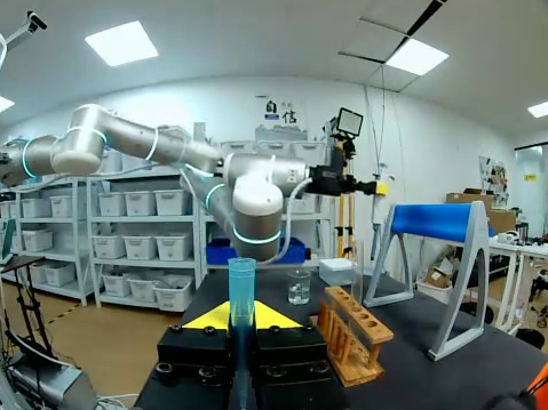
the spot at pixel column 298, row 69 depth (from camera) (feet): 8
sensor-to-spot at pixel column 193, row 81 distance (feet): 8
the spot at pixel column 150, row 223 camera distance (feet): 8
